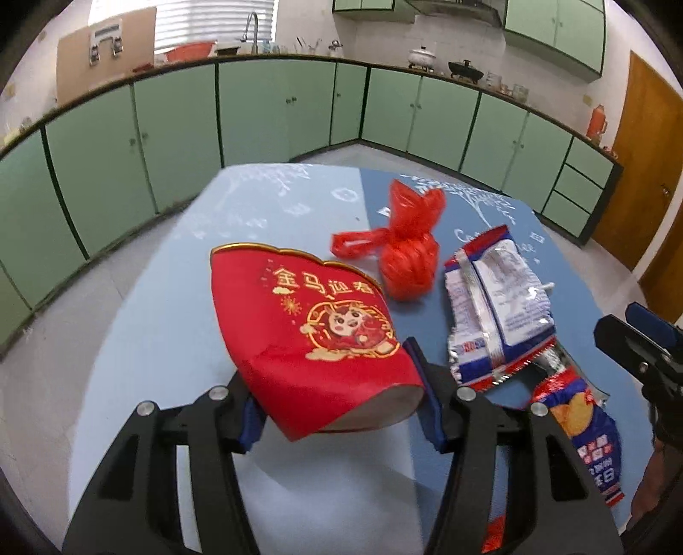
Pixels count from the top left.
[request] Who's farther from the camera here, the surface at (x=550, y=209) or the surface at (x=249, y=493)?
[reply] the surface at (x=550, y=209)
[request] Figure out the depth difference between the surface at (x=557, y=211) and the closer surface at (x=125, y=253)
[reply] 48.0cm
[request] Can you tell if the surface at (x=361, y=258) is closer to the camera than the surface at (x=194, y=439)? Return a boolean.
[reply] false
[request] What distance is the surface at (x=271, y=240) from the camera at?
[reply] 24.6cm
[request] So how far is the surface at (x=557, y=211) from the surface at (x=249, y=493)?
[reply] 217.9cm
[request] Straight-line distance, the surface at (x=361, y=258) to the surface at (x=550, y=209)?
[reply] 200.2cm
